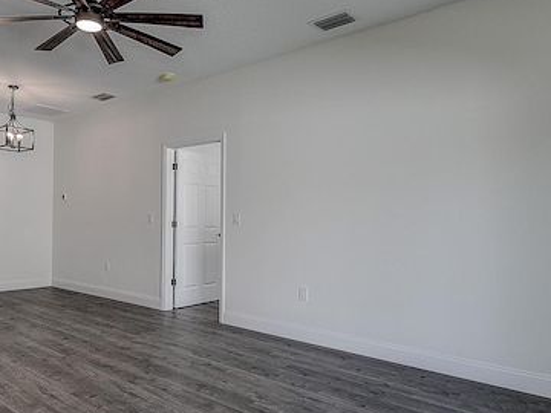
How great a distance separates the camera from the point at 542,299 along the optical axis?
3.34 m

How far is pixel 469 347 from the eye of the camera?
3.59m

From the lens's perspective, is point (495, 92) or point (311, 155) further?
point (311, 155)

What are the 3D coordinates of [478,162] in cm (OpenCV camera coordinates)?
(151, -33, 361)

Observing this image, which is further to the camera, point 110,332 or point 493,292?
point 110,332

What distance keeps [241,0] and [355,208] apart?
205 cm

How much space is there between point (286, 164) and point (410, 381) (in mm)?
2289

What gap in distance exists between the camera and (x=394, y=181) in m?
3.96

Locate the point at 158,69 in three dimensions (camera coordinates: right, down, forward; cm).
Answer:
(-136, -157, 485)

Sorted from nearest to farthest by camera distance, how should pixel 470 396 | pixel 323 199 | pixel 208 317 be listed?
pixel 470 396
pixel 323 199
pixel 208 317

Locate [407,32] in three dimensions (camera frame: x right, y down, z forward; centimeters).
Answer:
(108, -147, 393)

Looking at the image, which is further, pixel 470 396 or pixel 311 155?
pixel 311 155

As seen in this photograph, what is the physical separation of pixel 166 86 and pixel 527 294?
442 cm

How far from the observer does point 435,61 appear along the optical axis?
3.81 meters

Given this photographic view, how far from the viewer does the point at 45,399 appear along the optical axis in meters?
2.69

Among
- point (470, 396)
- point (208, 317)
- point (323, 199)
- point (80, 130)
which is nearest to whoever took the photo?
point (470, 396)

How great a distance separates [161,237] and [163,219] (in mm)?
245

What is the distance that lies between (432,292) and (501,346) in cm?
58

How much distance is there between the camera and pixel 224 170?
16.5ft

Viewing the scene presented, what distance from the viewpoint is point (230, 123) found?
504cm

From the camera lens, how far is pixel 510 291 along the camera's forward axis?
345 centimetres

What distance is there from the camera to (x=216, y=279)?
639cm

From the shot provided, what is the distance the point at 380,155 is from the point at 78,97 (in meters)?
4.20
